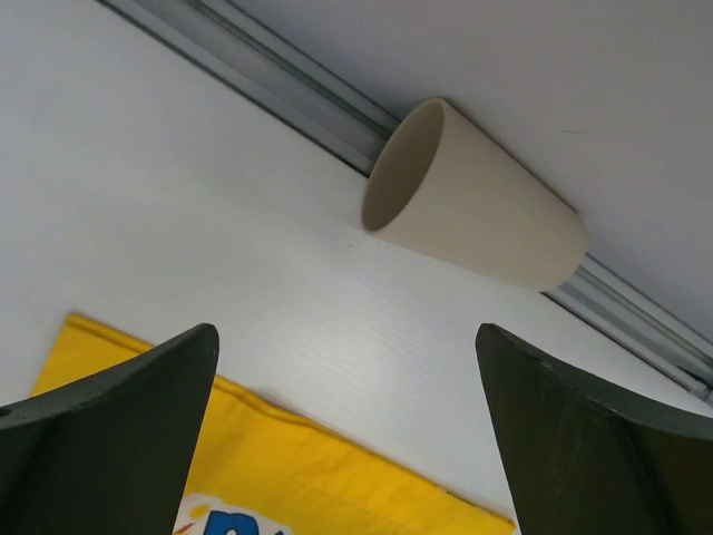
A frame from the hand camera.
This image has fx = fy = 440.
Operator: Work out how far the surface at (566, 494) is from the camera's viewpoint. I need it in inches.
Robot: Around 3.5 in.
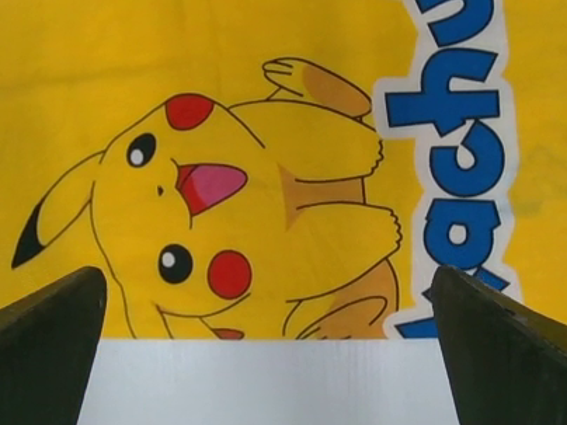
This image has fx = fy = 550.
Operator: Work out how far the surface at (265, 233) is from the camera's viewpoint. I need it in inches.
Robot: Around 15.0 in.
